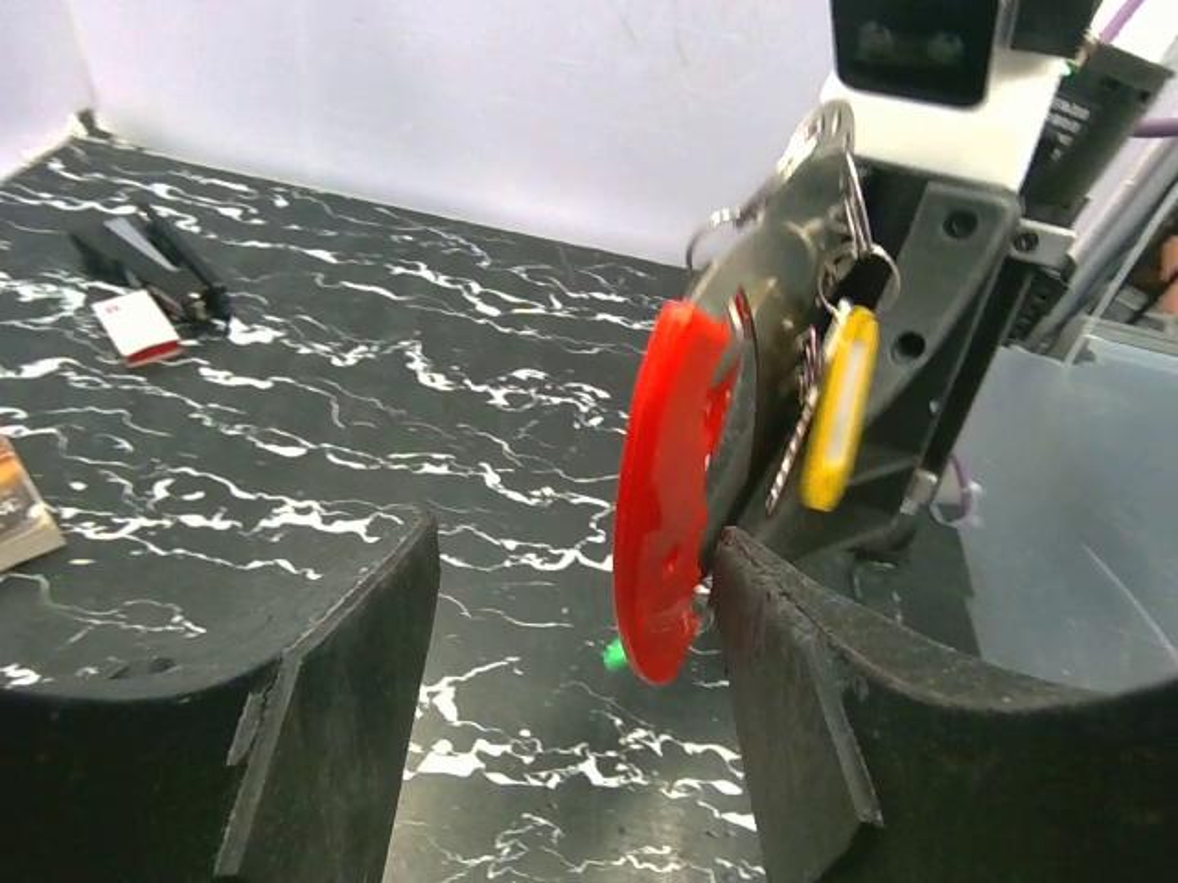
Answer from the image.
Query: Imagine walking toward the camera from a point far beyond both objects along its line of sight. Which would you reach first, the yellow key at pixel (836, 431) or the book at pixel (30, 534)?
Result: the book
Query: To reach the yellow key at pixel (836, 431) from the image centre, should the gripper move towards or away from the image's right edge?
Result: towards
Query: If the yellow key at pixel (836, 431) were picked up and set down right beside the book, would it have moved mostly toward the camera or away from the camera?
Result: away from the camera
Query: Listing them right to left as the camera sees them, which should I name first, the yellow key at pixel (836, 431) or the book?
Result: the yellow key
